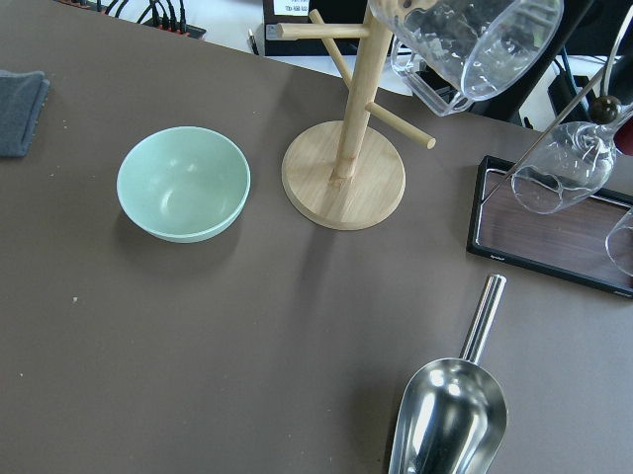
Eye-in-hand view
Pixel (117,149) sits 0.546 meters from the camera.
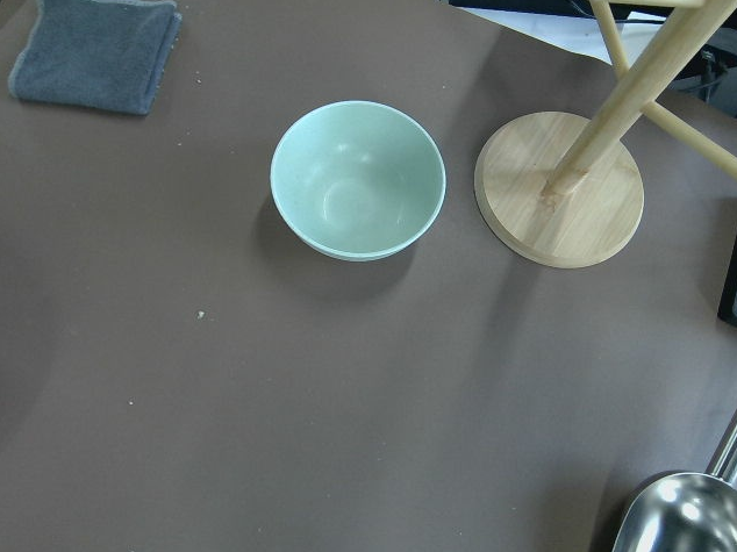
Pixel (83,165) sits 0.462 meters from the camera.
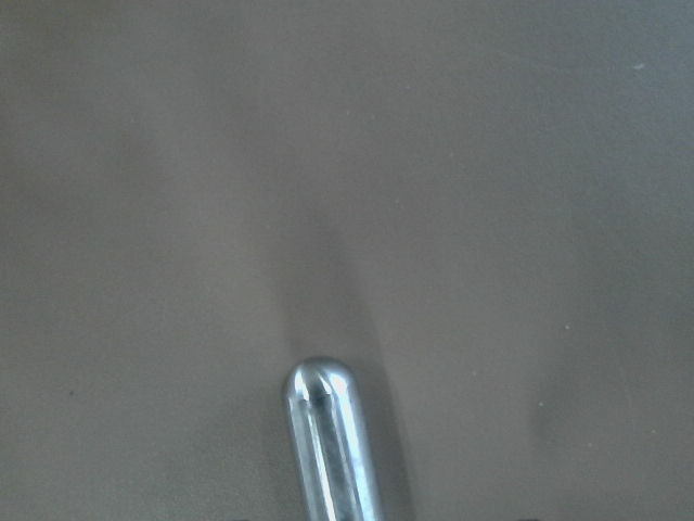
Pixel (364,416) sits 0.159 meters from the camera.
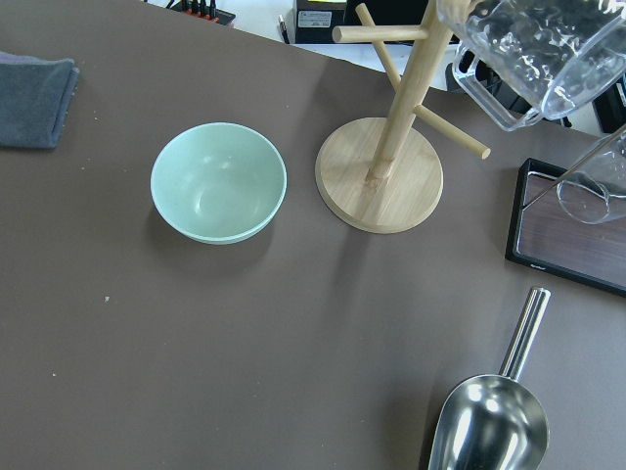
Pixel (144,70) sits 0.567 meters from the camera.
